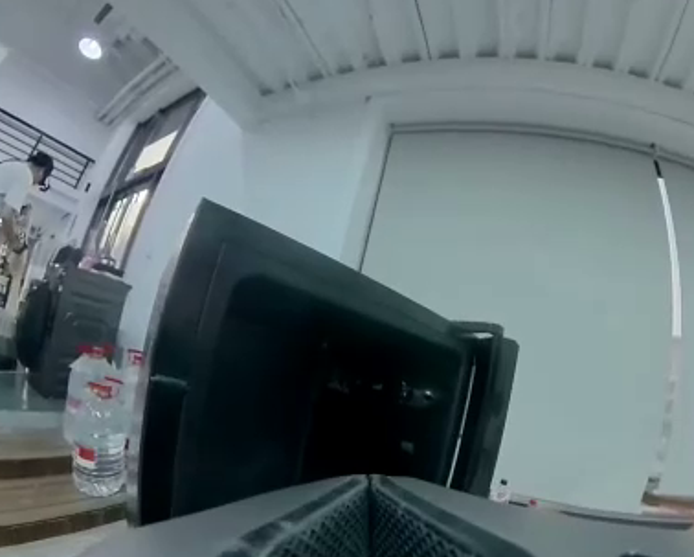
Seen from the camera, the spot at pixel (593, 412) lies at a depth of 0.95 m.
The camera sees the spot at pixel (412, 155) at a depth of 1.93 m.
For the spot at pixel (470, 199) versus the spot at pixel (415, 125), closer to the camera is the spot at pixel (470, 199).
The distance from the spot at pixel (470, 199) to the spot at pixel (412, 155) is 0.56 m.
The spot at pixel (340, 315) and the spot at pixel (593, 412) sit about 1.51 m from each other.
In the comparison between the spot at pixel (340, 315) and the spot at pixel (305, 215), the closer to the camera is the spot at pixel (340, 315).
